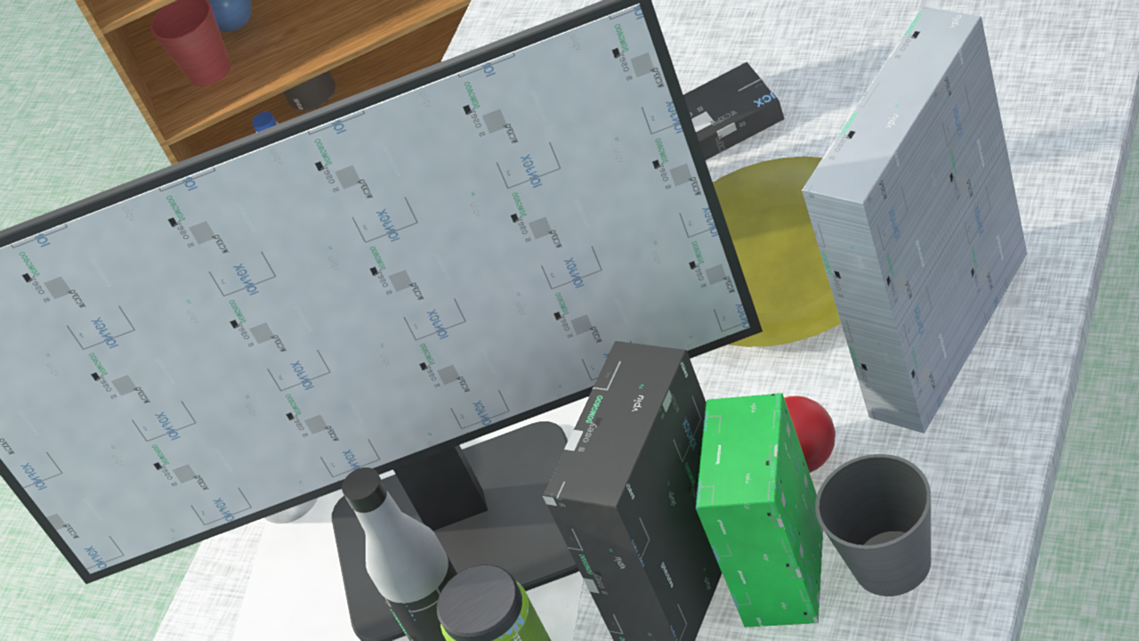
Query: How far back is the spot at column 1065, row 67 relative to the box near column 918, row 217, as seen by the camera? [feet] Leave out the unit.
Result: 1.1
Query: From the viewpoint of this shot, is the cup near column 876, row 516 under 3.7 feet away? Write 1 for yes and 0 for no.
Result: 0
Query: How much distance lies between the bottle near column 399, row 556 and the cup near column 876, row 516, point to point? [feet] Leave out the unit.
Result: 1.3
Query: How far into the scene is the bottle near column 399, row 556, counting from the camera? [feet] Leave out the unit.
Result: 5.4
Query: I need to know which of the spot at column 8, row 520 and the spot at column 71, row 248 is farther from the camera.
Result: spot at column 8, row 520
